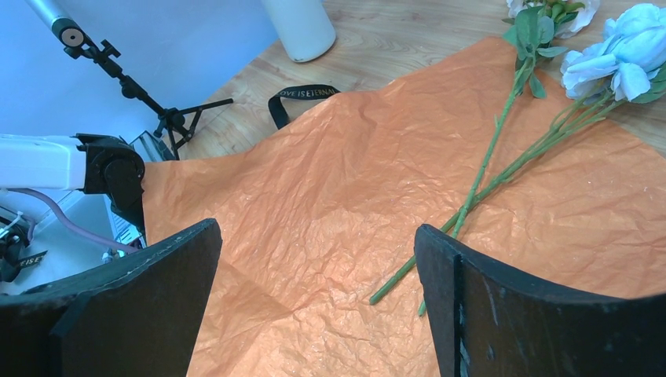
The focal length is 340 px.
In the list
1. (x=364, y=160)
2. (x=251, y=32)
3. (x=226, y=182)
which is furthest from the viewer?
(x=251, y=32)

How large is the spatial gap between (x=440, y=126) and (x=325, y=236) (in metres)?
0.189

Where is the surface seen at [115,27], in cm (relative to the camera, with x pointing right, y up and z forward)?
(-39.7, 29.5, 61.7)

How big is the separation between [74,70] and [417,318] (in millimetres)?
720

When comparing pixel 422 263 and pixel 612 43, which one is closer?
pixel 422 263

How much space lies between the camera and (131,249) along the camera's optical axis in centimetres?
49.7

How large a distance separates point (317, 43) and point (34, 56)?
492 millimetres

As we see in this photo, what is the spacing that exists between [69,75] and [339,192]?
0.580 m

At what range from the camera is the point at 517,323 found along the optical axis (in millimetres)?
65

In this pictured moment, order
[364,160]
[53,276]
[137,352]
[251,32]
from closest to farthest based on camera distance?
1. [137,352]
2. [364,160]
3. [53,276]
4. [251,32]

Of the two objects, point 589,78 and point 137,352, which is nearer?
point 137,352

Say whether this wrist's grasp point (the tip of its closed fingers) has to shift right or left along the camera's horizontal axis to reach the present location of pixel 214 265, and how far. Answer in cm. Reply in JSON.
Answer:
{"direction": "left", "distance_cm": 4.3}

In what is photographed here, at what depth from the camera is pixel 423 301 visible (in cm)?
28.8

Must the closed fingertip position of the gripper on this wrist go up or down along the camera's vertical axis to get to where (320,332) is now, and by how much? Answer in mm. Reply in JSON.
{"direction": "down", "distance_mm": 117}

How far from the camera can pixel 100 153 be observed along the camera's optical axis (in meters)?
0.406

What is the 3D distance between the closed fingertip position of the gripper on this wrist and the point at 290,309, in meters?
0.218

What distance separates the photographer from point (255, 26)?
0.754 meters

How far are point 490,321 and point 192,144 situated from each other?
630 mm

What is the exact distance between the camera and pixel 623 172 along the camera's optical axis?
0.948 feet

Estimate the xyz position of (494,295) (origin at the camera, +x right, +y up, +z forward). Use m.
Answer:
(0.037, -0.024, 0.075)

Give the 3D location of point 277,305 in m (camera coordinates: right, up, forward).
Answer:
(-0.054, -0.122, 0.347)

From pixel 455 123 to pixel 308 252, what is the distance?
8.96 inches

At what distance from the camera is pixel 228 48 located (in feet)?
2.442

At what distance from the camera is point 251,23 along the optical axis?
2.454ft

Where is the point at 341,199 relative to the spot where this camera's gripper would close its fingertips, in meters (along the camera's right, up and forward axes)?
(0.019, 0.004, 0.243)

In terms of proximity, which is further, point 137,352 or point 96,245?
point 96,245

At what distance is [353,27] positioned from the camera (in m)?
0.639
